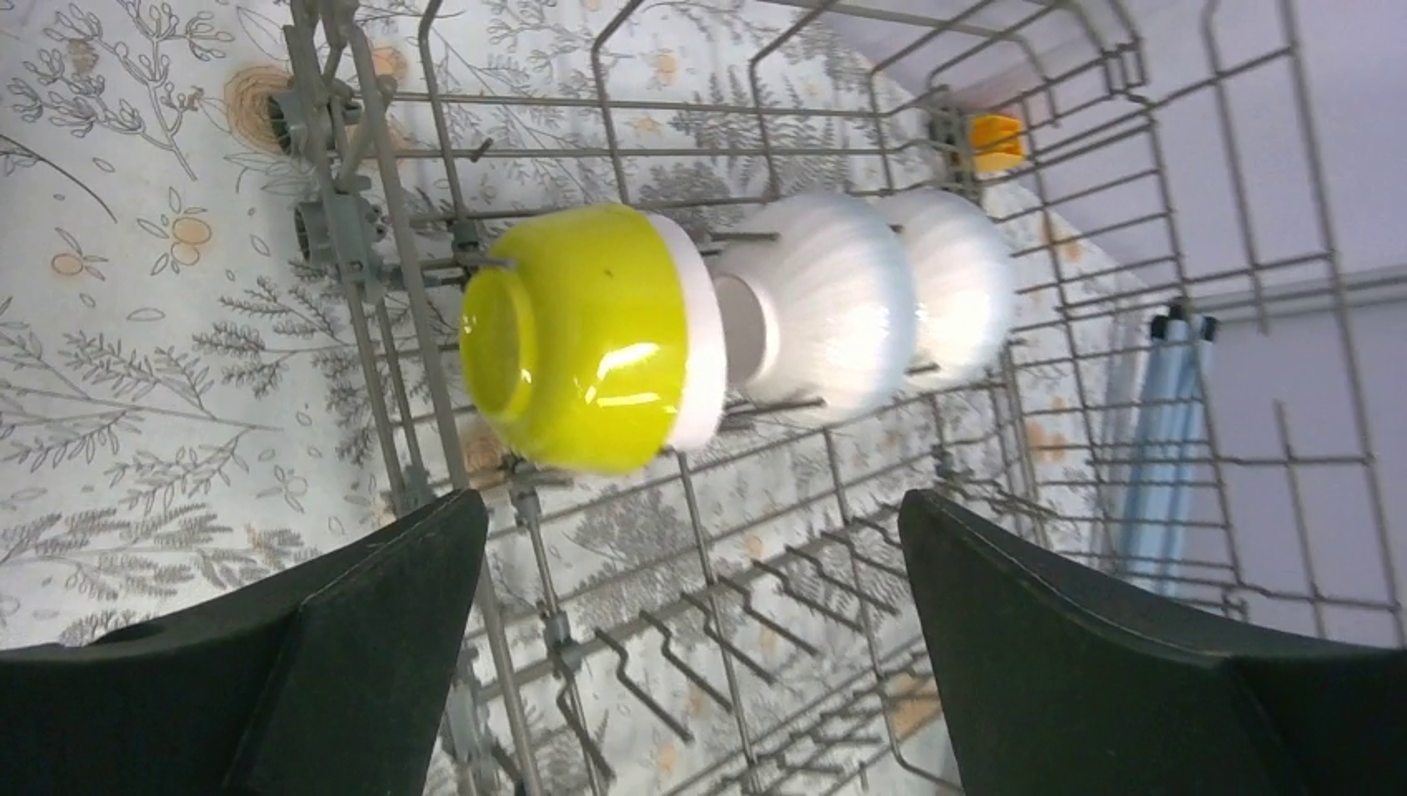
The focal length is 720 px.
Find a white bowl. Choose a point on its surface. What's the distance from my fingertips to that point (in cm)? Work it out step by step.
Where the fingertips would meet: pixel (696, 495), depth: about 14.9 cm
White bowl: pixel (959, 256), depth: about 36.6 cm
Forward = object depth - fingertip depth = 36.6 - 14.9 = 21.7 cm
Right of the fingertips: about 13.2 cm
Down from the fingertips: about -9.6 cm
Distance = sqrt(forward^2 + right^2 + down^2) = sqrt(21.7^2 + 13.2^2 + (-9.6)^2) = 27.2 cm
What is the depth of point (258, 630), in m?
0.074
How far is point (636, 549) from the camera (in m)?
0.403
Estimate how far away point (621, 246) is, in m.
0.259
